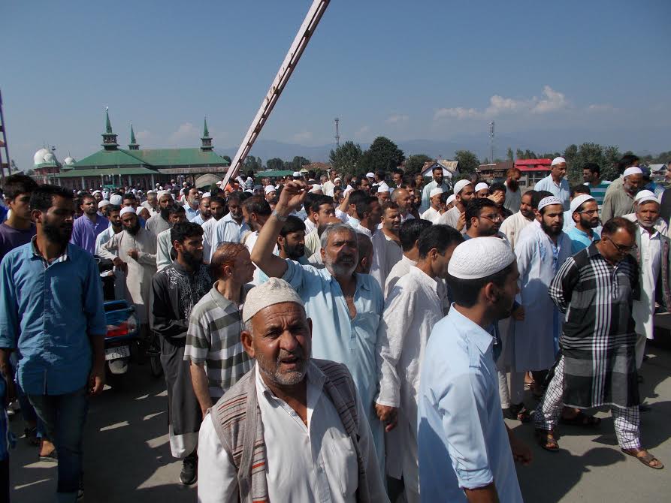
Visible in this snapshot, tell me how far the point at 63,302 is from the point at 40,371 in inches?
17.6

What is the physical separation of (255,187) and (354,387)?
44.5ft

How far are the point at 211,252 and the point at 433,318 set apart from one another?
469cm

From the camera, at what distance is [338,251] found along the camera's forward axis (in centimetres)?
275

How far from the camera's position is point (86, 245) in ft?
23.3

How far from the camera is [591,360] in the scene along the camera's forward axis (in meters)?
3.57

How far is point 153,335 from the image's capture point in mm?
5312

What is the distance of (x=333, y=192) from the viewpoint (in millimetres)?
11656

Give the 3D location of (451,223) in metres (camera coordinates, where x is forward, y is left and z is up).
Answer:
(6.36, -1.60, 0.39)

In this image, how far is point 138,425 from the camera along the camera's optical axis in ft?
14.9

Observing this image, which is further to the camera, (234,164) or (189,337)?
(234,164)

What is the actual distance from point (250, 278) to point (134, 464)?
2.11 metres

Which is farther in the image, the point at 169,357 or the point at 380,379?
the point at 169,357

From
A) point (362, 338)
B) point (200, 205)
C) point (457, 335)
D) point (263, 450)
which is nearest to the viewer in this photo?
point (263, 450)

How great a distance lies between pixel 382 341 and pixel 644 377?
4.07 m

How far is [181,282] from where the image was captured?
355 centimetres

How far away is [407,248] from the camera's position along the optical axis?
11.8ft

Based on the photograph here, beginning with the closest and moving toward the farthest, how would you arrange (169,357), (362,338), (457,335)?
(457,335), (362,338), (169,357)

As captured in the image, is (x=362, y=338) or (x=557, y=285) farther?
(x=557, y=285)

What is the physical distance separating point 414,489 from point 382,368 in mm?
813

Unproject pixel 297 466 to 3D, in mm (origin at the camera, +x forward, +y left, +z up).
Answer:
(1557, 126, -725)

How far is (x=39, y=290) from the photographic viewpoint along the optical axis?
9.70ft

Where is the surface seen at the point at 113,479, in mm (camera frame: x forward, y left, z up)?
(3654, 1758, -1802)
